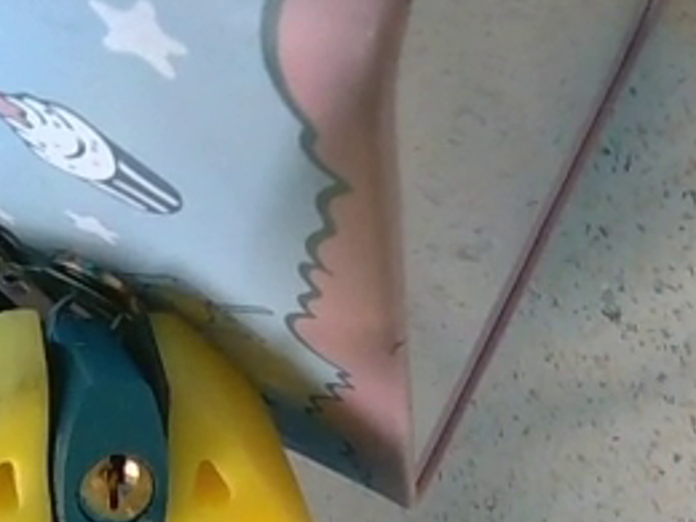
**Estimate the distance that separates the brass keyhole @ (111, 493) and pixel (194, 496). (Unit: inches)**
Approximately 0.5 in

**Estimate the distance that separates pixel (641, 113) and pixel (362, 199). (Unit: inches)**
Approximately 7.5 in

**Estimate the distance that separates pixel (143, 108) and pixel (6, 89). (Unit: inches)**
Approximately 0.6 in

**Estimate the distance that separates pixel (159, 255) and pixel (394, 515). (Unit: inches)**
Approximately 15.1 in

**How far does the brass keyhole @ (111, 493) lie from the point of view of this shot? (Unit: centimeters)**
Approximately 10.9 cm

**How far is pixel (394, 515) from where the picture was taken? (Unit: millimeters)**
Approximately 471 mm

